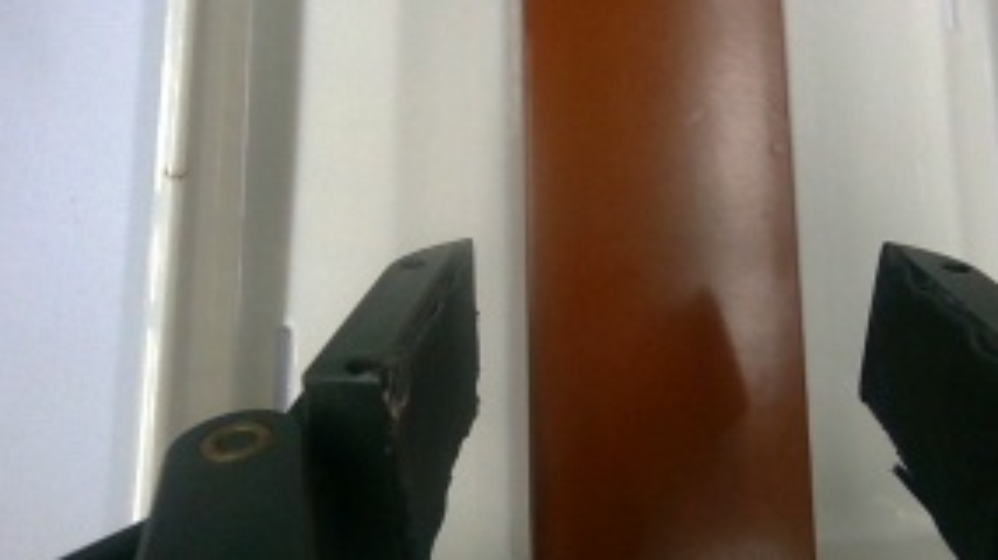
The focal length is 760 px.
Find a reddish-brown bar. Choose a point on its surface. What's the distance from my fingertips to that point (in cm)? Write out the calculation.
Where the fingertips would meet: at (657, 324), depth: about 11.2 cm
Reddish-brown bar: at (674, 530), depth: about 12.3 cm
Forward = object depth - fingertip depth = 12.3 - 11.2 = 1.1 cm
Right of the fingertips: about 0.4 cm
Down from the fingertips: about 3.4 cm
Distance = sqrt(forward^2 + right^2 + down^2) = sqrt(1.1^2 + 0.4^2 + 3.4^2) = 3.6 cm
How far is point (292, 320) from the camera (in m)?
0.171
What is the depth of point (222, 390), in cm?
15.6
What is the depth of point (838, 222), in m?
0.198
